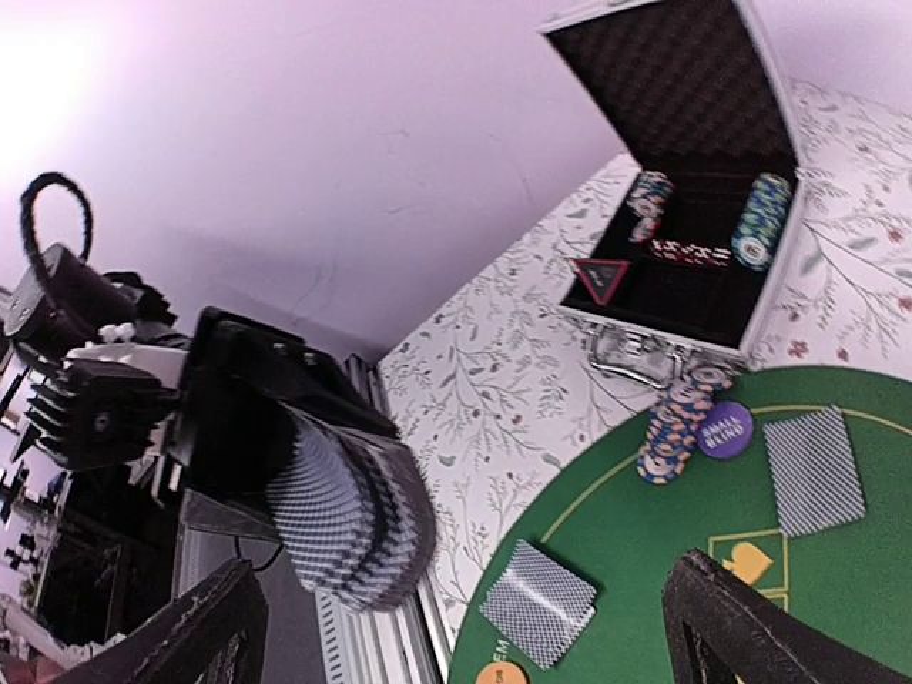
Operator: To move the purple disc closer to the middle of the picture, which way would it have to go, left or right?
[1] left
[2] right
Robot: 1
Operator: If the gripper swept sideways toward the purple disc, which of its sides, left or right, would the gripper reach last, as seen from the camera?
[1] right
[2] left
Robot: 1
